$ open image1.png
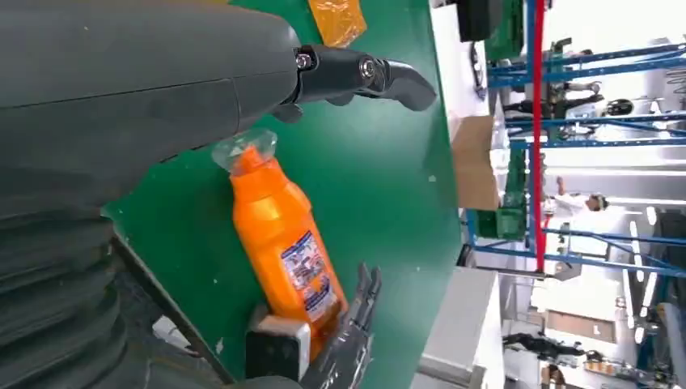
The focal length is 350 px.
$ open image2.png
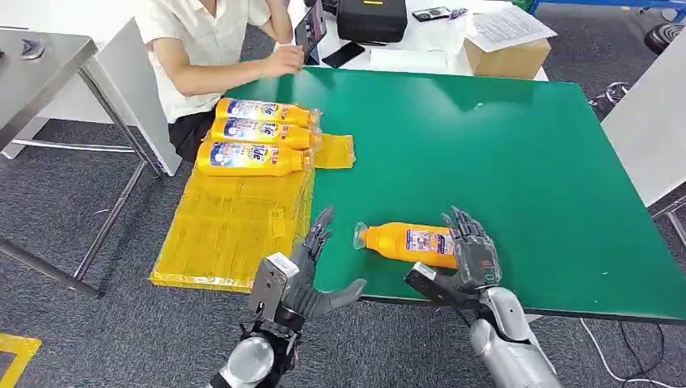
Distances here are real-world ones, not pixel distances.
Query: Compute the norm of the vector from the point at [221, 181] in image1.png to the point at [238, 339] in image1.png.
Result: 156 mm
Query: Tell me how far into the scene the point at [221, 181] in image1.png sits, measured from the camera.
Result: 318 mm
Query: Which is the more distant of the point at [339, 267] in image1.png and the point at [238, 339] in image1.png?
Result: the point at [339, 267] in image1.png
